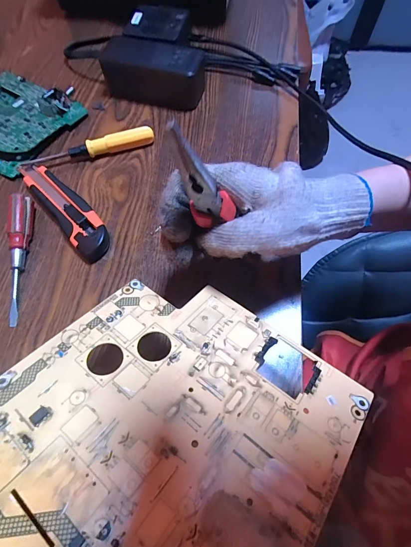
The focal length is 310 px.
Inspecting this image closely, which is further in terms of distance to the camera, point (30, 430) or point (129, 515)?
point (30, 430)

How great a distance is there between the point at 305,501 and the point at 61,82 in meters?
0.558

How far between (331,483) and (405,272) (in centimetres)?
45.8

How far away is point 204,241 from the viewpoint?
0.757 ft

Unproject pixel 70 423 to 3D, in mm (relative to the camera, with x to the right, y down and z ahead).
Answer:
(-79, 88, 181)

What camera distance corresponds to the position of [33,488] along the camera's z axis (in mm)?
158

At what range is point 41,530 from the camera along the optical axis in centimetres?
14.8

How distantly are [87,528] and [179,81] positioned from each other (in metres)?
0.435

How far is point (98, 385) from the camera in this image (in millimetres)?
198

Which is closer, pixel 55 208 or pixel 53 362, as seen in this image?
pixel 53 362

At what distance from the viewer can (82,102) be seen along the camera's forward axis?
0.433 m

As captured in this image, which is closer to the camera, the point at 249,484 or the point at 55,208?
the point at 249,484

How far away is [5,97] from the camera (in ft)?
1.376

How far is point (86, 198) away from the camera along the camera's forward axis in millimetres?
363

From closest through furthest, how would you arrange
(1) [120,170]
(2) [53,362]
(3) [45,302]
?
1. (2) [53,362]
2. (3) [45,302]
3. (1) [120,170]

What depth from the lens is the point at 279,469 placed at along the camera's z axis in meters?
0.176

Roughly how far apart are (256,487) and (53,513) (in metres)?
0.104

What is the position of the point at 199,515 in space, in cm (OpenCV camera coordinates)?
(-0.3, 12.5, 15.9)

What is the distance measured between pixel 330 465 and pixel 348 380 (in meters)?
0.059

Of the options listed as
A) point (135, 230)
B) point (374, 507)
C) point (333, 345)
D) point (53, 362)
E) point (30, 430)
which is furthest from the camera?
point (333, 345)

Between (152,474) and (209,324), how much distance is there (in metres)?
0.105

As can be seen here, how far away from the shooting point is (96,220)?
12.96 inches

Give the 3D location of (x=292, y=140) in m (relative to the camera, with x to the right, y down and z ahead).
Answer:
(0.110, -0.169, 0.394)
